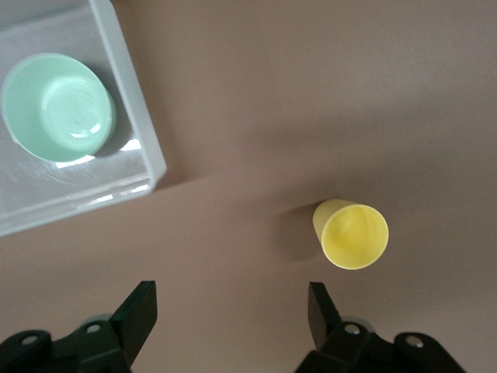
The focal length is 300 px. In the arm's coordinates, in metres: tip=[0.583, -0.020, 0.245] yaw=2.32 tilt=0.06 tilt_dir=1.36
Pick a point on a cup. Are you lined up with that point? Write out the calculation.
Cup: pixel (351, 228)
Going straight down, the gripper lands at: (237, 210)
Offset right in the picture ≈ 0.155 m
Offset up in the picture ≈ -0.028 m
Picture right, in the arm's axes = (cos(yaw), sin(yaw)) = (cos(2.32), sin(2.32)) = (-0.681, 0.732)
Picture up, in the arm's axes = (-sin(yaw), cos(yaw)) = (-0.732, -0.681)
Move = offset right × picture right + offset up × picture up = 0.155 × (-0.681, 0.732) + (-0.028) × (-0.732, -0.681) = (-0.085, 0.133) m
New position = tip + move = (0.583, -0.020) + (-0.085, 0.133) = (0.498, 0.113) m
Distance to move = √((-0.085)² + 0.133²) = 0.158 m
Lined up (within 0.02 m)? 0.158 ≥ 0.02, so no
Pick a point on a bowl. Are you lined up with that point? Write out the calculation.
Bowl: pixel (57, 108)
Going straight down, the gripper lands at: (237, 210)
Offset right in the picture ≈ -0.227 m
Offset up in the picture ≈ 0.141 m
Picture right, in the arm's axes = (cos(yaw), sin(yaw)) = (cos(2.32), sin(2.32)) = (-0.681, 0.732)
Picture up, in the arm's axes = (-sin(yaw), cos(yaw)) = (-0.732, -0.681)
Move = offset right × picture right + offset up × picture up = -0.227 × (-0.681, 0.732) + 0.141 × (-0.732, -0.681) = (0.051, -0.262) m
New position = tip + move = (0.583, -0.020) + (0.051, -0.262) = (0.634, -0.282) m
Distance to move = √(0.051² + (-0.262)²) = 0.267 m
Lined up (within 0.02 m)? 0.267 ≥ 0.02, so no
